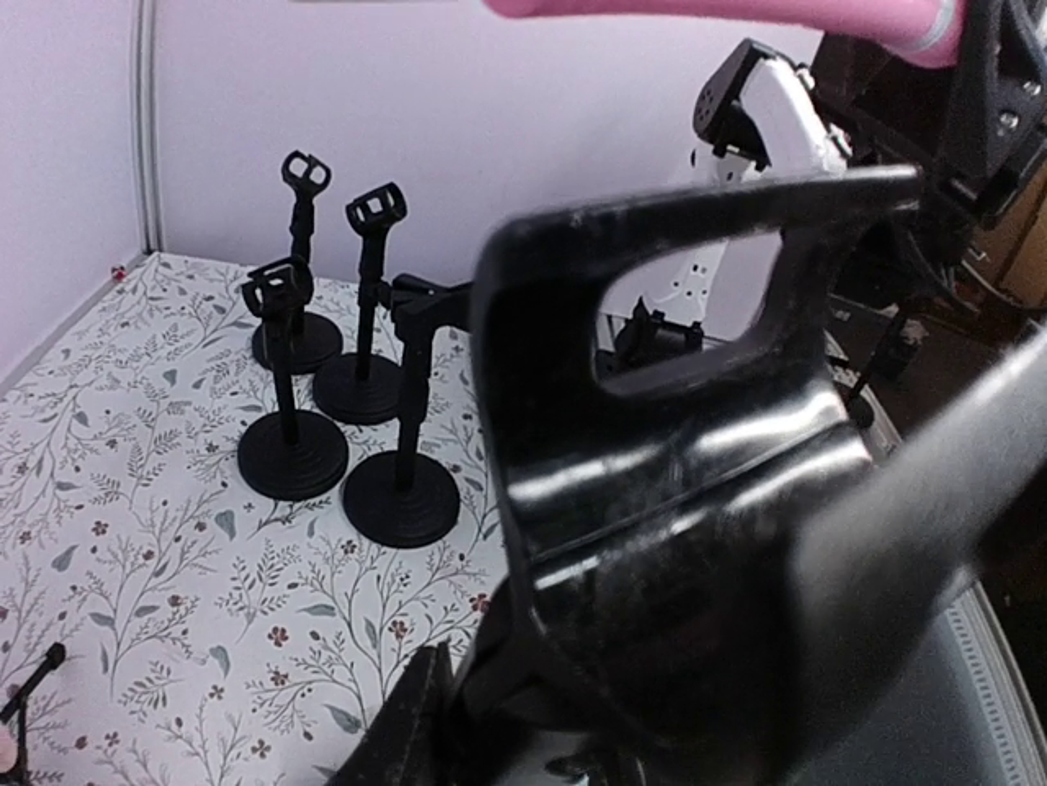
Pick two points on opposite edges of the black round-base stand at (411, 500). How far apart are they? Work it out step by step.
Actual size ≈ 10.7 cm
Opposite edges: (344, 500), (458, 500)
Size in pixels = 458 − 344 = 114 px
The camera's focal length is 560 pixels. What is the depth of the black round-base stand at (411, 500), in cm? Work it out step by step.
Distance from the camera = focal length × actual size ÷ size in pixels = 560 × 10.7 ÷ 114 = 52.6 cm
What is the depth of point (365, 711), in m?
0.349
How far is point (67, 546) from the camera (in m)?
0.368
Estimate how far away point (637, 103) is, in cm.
67.7
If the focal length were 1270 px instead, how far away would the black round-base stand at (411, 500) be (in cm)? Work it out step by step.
Distance from the camera = focal length × actual size ÷ size in pixels = 1270 × 10.7 ÷ 114 = 119.2 cm
